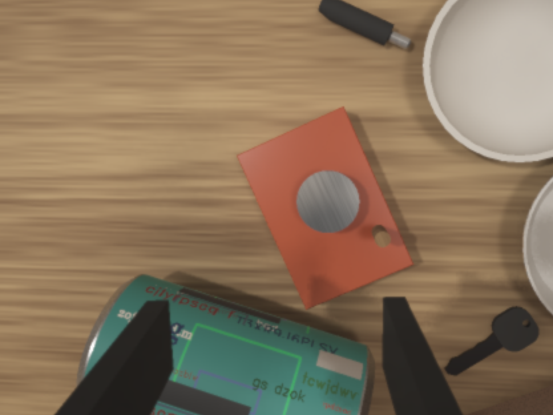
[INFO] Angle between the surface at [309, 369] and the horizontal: 49°
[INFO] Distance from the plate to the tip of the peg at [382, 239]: 1.0 inches
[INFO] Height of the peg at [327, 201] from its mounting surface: 0.6 inches
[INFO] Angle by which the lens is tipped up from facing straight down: 9°
